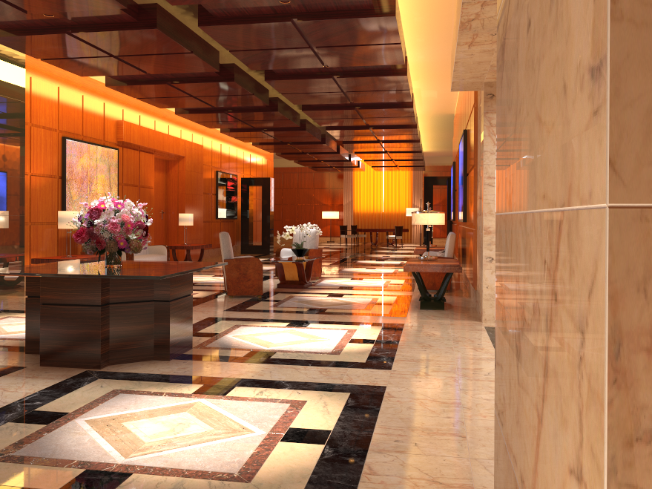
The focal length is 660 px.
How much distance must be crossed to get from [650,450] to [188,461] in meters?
2.79

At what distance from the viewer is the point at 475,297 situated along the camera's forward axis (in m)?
8.76

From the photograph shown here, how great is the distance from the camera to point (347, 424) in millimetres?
3811

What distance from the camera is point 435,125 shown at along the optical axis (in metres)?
21.0

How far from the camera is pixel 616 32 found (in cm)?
72

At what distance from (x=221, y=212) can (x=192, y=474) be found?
17.1 m

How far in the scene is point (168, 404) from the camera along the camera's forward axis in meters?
4.16

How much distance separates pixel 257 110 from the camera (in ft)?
42.5

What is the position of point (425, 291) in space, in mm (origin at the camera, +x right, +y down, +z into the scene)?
(1379, 647, 9211)

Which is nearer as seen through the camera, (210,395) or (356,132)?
(210,395)

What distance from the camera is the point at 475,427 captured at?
149 inches

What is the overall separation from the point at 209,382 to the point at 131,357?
95cm

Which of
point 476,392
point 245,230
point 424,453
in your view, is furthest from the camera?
point 245,230

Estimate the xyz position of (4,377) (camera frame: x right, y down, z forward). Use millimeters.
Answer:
(-2360, 973, 4793)

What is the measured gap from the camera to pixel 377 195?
106 feet

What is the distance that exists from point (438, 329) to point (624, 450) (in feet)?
21.2

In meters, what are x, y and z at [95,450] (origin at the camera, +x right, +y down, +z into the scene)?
(-1.17, 1.04, 3.33)

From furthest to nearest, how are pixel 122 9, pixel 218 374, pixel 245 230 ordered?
1. pixel 245 230
2. pixel 122 9
3. pixel 218 374

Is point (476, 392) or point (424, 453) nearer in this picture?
point (424, 453)

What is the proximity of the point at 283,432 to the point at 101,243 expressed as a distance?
2699 mm

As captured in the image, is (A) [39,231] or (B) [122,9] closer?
(B) [122,9]

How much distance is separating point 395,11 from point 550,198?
20.3ft

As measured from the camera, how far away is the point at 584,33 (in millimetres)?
831
